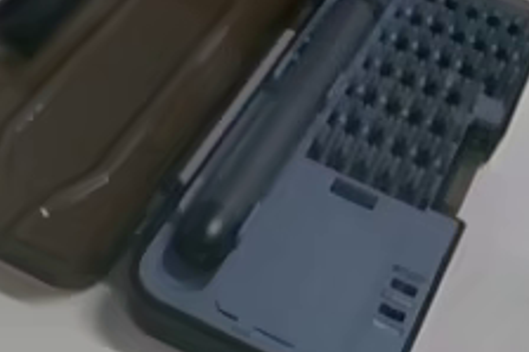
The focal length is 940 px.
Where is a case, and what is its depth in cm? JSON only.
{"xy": [249, 112], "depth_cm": 29.6}
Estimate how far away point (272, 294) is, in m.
0.261
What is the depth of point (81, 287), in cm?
26.5
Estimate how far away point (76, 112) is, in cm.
29.6
